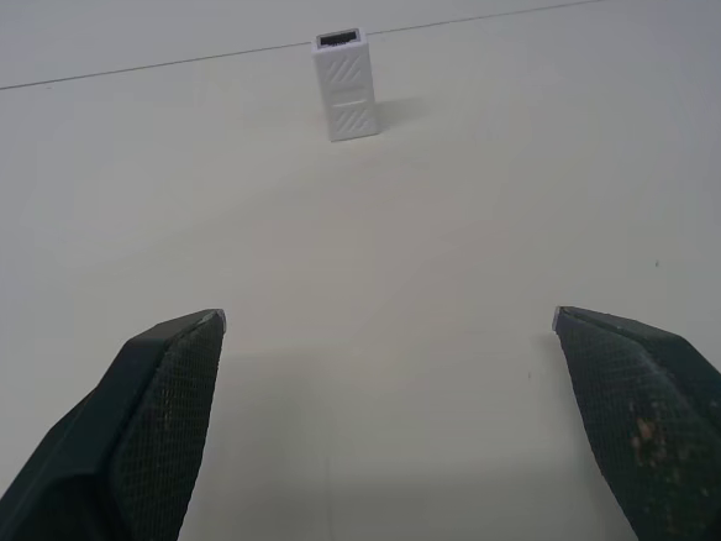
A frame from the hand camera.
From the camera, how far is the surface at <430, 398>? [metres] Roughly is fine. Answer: 0.11 metres
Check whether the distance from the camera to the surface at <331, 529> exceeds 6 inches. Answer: No
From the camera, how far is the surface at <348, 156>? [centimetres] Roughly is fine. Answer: 19 centimetres
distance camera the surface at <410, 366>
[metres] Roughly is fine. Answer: 0.12 metres
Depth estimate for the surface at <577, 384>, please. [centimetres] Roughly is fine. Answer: 9 centimetres
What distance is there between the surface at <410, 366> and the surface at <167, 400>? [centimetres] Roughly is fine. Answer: 6 centimetres
